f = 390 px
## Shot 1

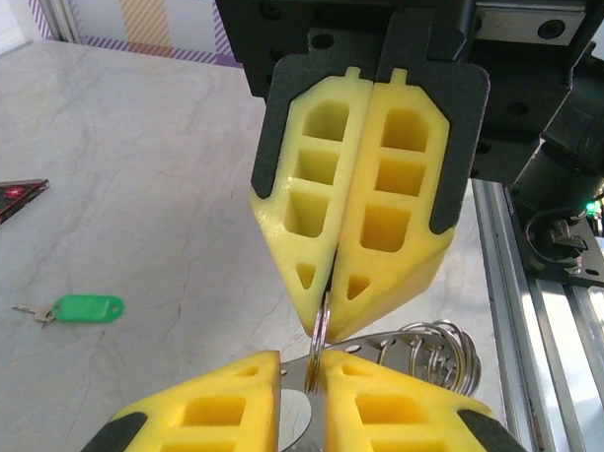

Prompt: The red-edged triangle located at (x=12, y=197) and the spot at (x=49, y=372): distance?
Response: 195 mm

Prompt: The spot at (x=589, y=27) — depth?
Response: 100 mm

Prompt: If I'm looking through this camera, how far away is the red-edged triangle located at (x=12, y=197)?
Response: 356 mm

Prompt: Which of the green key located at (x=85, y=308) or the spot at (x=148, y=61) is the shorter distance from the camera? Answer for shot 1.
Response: The green key located at (x=85, y=308)

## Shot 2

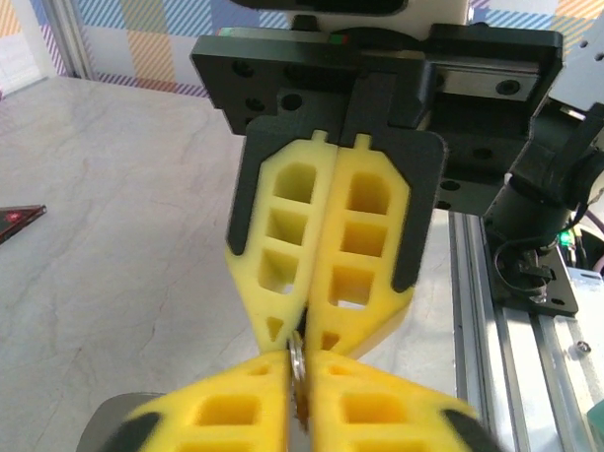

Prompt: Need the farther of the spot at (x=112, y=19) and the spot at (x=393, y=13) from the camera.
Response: The spot at (x=112, y=19)

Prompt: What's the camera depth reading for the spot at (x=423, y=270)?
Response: 376 mm

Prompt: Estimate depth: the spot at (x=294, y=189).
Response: 109 mm

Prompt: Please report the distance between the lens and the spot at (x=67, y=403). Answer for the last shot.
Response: 259 mm

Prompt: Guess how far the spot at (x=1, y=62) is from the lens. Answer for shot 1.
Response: 585 mm

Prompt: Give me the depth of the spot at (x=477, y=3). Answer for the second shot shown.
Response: 551 mm

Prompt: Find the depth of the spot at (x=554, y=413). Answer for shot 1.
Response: 254 mm

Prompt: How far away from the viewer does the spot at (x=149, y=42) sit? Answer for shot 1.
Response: 713 mm

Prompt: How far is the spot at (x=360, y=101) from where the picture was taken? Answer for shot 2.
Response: 99 mm

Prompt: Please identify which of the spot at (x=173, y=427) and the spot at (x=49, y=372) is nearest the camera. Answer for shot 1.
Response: The spot at (x=173, y=427)

